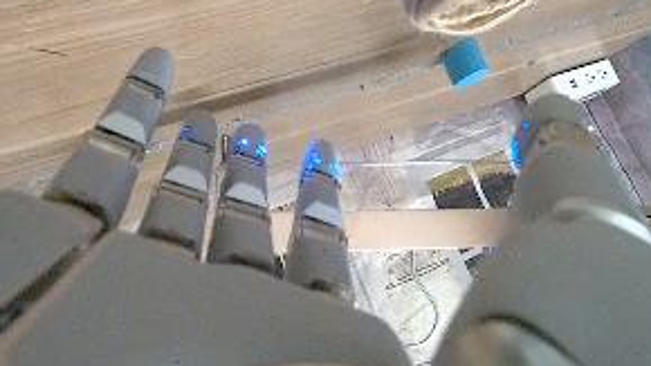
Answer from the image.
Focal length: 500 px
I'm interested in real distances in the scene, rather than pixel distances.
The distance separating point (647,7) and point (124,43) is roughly 71.7 centimeters.
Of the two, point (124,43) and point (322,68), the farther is point (322,68).
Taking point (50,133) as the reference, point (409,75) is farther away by 21.2 centimeters.
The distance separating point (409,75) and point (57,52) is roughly 39.1 centimeters.
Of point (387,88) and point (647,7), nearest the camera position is point (387,88).
